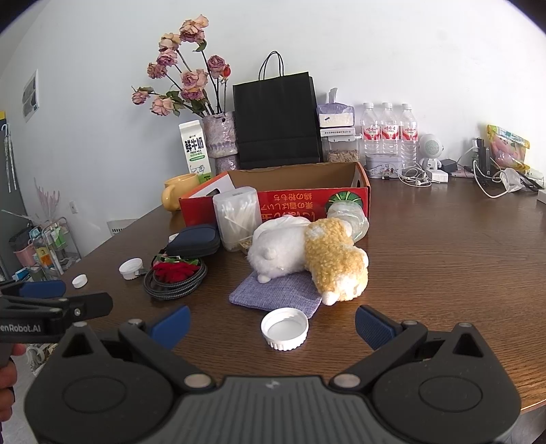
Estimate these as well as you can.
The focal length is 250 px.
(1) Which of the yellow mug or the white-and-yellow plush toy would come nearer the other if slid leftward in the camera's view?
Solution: the white-and-yellow plush toy
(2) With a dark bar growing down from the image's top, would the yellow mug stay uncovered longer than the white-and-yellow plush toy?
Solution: no
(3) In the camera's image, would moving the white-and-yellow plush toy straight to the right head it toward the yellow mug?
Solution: no
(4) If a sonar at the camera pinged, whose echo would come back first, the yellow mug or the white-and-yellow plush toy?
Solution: the white-and-yellow plush toy
